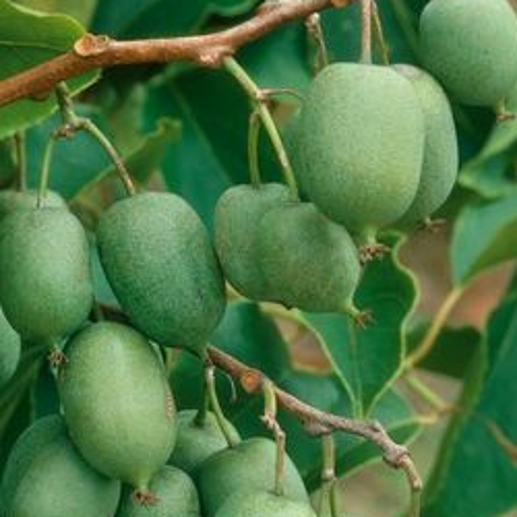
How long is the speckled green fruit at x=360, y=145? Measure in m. 0.026
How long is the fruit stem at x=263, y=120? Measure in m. 0.023
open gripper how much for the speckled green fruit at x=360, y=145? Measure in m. 0.018
